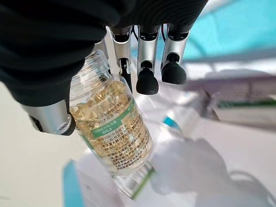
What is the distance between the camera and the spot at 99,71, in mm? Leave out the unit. 89
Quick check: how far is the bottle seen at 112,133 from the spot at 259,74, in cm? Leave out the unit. 15.9
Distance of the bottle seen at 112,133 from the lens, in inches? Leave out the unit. 3.7
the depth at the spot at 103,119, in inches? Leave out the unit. 3.5
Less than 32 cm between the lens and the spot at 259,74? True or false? True.
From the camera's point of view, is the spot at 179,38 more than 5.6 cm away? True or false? True.
